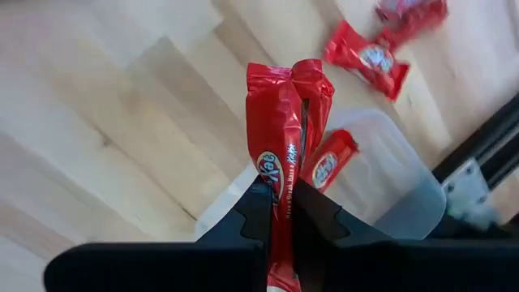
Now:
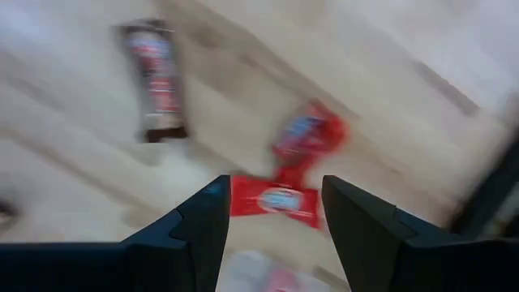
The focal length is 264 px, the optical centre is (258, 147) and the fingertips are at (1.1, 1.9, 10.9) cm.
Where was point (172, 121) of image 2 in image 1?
out of view
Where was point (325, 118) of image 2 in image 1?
out of view
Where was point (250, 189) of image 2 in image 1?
[353, 37]
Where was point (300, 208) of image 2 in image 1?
[389, 72]
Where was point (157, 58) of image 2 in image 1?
out of view
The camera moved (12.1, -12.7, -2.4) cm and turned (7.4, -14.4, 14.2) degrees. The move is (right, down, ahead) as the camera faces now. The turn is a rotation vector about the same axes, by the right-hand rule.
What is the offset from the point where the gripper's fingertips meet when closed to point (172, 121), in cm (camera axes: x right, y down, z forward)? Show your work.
Match in image 1: out of view, so can't triangulate
Depth ≈ 21.2 cm
Right of the camera = (x − centre x) × depth / focal length = (172 − 258) × 21.2 / 264 = -6.9 cm
Down from the camera = (y − centre y) × depth / focal length = (121 − 147) × 21.2 / 264 = -2.1 cm
Offset = (right, down, depth) − fingertips = (-6.9, -2.1, 21.2) − (1.1, 1.9, 10.9) = (-8.0, -4.0, 10.3) cm
Between the fingers? no
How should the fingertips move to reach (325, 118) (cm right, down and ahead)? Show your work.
Match in image 1: out of view, so can't triangulate
Depth ≈ 23.1 cm
Right of the camera = (x − centre x) × depth / focal length = (325 − 258) × 23.1 / 264 = 5.9 cm
Down from the camera = (y − centre y) × depth / focal length = (118 − 147) × 23.1 / 264 = -2.5 cm
Offset = (right, down, depth) − fingertips = (5.9, -2.5, 23.1) − (1.1, 1.9, 10.9) = (4.8, -4.4, 12.2) cm
Between the fingers? no
